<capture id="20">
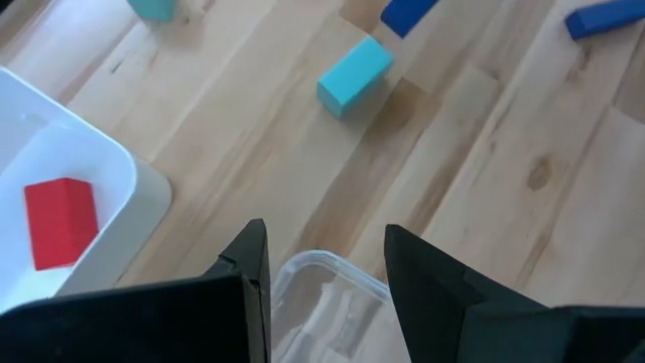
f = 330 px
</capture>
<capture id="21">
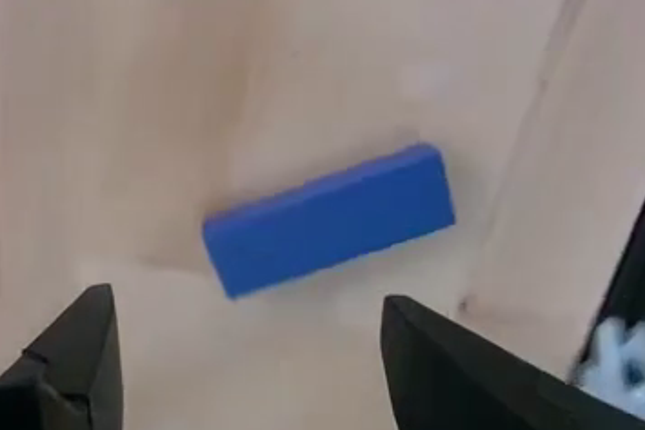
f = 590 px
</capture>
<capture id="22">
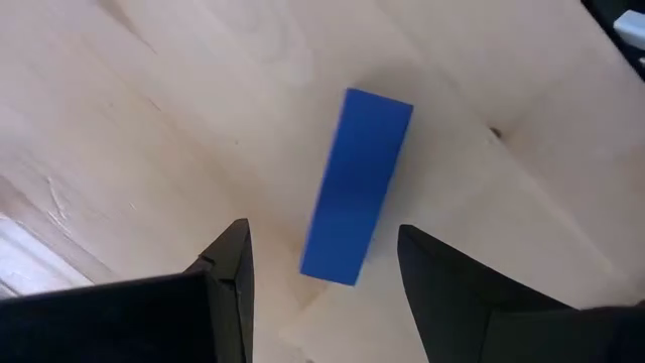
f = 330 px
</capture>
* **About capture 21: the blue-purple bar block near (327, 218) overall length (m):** 0.077
